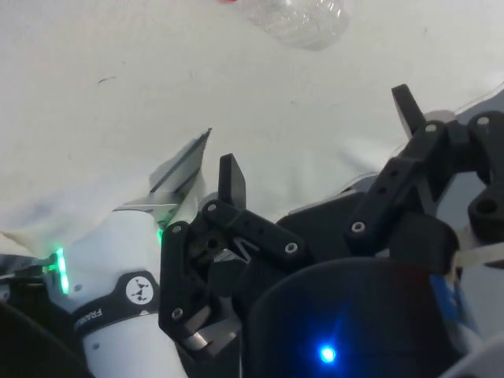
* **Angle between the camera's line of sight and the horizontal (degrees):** 22
